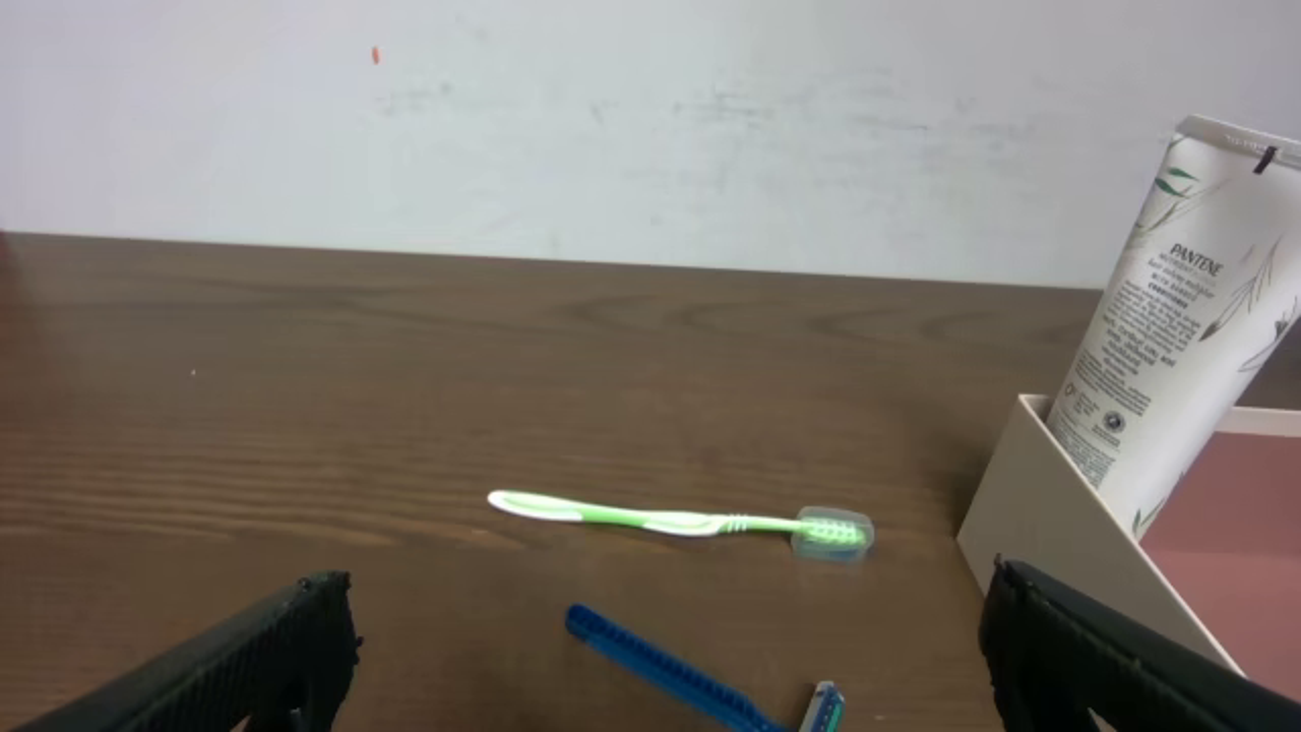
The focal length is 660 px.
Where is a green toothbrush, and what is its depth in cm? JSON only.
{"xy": [834, 535], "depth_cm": 31.4}
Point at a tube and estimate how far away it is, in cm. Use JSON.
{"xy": [1194, 316], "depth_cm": 21.3}
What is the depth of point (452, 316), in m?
0.511
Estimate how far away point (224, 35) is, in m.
0.507
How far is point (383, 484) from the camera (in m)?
0.352
